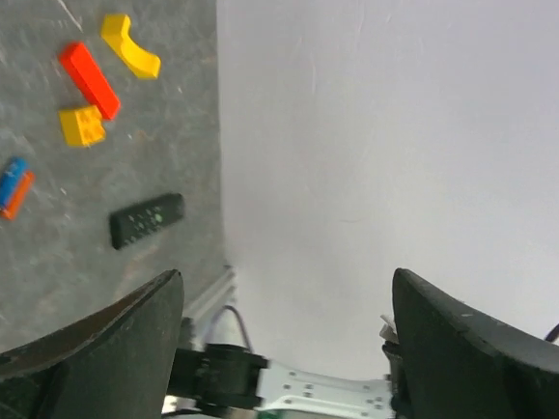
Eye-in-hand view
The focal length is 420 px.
Q: Are my fingertips within 20 cm of the orange bar at <7, 212>? (yes/no)
A: No.
Q: How far does the hand have to reach forward to get level with the yellow arch? (in cm) Just the number.
A: 36.5
Q: Is the yellow arch left or right of the robot hand?
A: left
